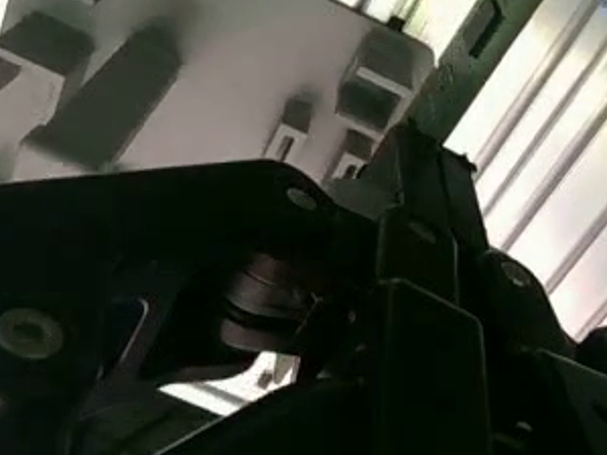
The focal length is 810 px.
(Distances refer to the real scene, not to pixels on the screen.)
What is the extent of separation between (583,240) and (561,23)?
133 mm

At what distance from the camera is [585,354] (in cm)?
12.1

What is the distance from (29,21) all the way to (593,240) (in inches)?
12.96

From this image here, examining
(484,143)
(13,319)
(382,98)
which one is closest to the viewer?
(13,319)

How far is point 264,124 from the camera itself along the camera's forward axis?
0.436m

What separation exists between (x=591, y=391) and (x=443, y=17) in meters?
0.330

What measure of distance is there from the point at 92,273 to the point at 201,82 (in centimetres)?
35.2

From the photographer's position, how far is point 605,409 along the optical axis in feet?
0.312

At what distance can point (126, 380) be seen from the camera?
0.329 feet

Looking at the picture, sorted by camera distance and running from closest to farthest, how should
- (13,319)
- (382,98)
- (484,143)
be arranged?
(13,319), (382,98), (484,143)

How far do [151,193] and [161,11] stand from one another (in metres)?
0.328

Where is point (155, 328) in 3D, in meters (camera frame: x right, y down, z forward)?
(-0.018, 0.013, 0.103)

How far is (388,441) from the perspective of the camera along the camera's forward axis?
0.076 meters

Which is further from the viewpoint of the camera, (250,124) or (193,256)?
(250,124)

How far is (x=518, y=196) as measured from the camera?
1.473 ft

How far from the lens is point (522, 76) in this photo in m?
0.412

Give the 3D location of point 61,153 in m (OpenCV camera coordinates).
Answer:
(-0.087, -0.027, 0.301)

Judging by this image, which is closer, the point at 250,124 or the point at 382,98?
the point at 382,98

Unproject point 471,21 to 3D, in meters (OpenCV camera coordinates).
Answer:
(0.037, -0.045, 0.172)

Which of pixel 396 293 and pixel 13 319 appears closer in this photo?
pixel 13 319

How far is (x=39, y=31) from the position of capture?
410 mm

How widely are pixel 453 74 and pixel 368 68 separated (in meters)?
0.207

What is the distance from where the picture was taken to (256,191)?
11.3cm
